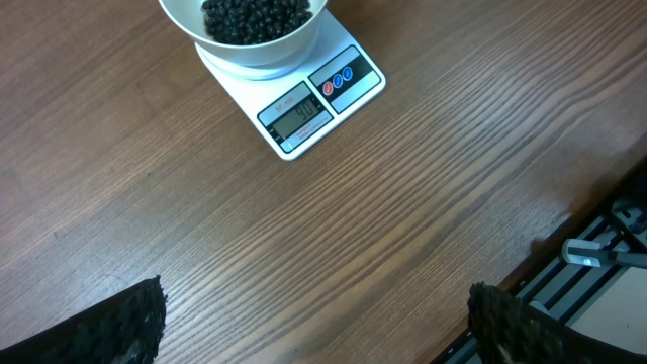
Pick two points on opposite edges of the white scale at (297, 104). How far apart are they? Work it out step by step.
Real span ≈ 15.0 cm
Opposite edges: (240, 107), (341, 25)
Apparent span = √((341 − 240)² + (107 − 25)²) = 130 px
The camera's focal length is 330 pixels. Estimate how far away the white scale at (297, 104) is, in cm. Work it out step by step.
Distance = focal length × real span / apparent span = 330 × 15.0 / 130 = 38.1 cm
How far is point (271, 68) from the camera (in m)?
0.34
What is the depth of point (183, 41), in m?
0.40
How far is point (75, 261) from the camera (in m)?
0.35
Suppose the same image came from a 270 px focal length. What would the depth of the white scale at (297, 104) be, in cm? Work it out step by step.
Distance = focal length × real span / apparent span = 270 × 15.0 / 130 = 31.2 cm
